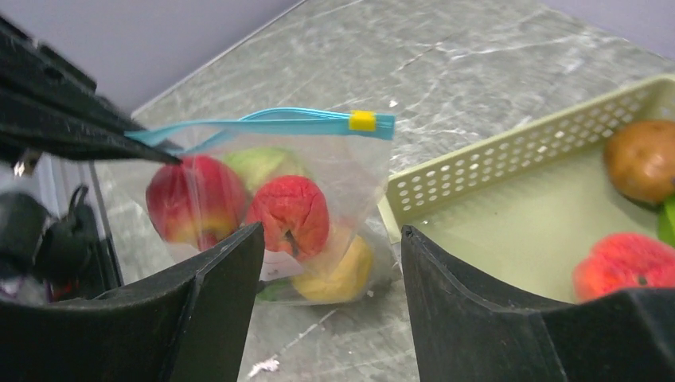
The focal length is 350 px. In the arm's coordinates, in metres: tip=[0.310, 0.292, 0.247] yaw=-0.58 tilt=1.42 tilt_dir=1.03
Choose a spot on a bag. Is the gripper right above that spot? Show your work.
Bag: pixel (284, 167)
Spot straight below the gripper: (398, 326)
Gap right in the image ≈ -0.053 m
Gap up in the image ≈ 0.080 m
Image right, in the arm's axes = (cos(yaw), sin(yaw)) = (cos(-0.58), sin(-0.58)) = (0.836, -0.548)
Image up, in the arm's axes = (-sin(yaw), cos(yaw)) = (0.548, 0.836)
Move = gap right × image right + gap up × image up = -0.053 × (0.836, -0.548) + 0.080 × (0.548, 0.836) = (0.000, 0.096) m
Target = tip + move = (0.310, 0.292) + (0.000, 0.096) = (0.310, 0.388) m
Length of the move = √(0.000² + 0.096²) = 0.096 m
Lined up (within 0.02 m)? 0.096 ≥ 0.02, so no
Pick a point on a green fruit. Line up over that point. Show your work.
Green fruit: pixel (261, 163)
Spot straight below the gripper: (398, 326)
Gap right in the image ≈ -0.067 m
Gap up in the image ≈ 0.082 m
Image right, in the arm's axes = (cos(yaw), sin(yaw)) = (cos(-0.58), sin(-0.58)) = (0.836, -0.548)
Image up, in the arm's axes = (-sin(yaw), cos(yaw)) = (0.548, 0.836)
Move = gap right × image right + gap up × image up = -0.067 × (0.836, -0.548) + 0.082 × (0.548, 0.836) = (-0.011, 0.105) m
Target = tip + move = (0.310, 0.292) + (-0.011, 0.105) = (0.299, 0.397) m
Length of the move = √((-0.011)² + 0.105²) = 0.106 m
Already lined up (within 0.02 m)? 0.106 ≥ 0.02, so no
